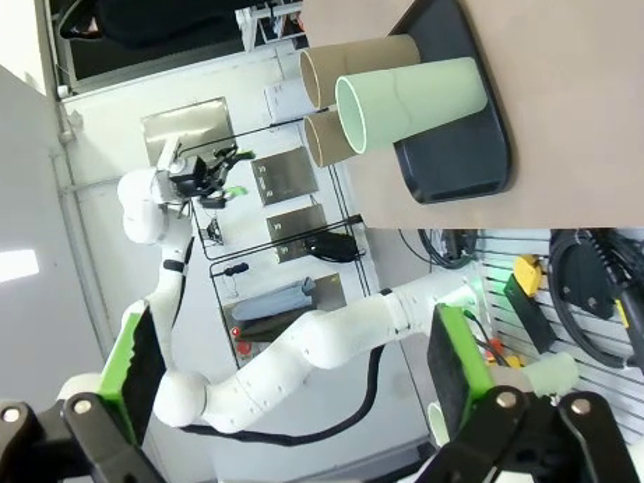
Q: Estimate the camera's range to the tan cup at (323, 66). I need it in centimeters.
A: 65.1
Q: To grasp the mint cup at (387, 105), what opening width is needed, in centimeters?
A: 7.2
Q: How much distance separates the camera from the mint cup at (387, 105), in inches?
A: 20.0
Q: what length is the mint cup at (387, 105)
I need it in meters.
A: 0.169
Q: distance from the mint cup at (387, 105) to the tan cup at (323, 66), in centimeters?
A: 16.8
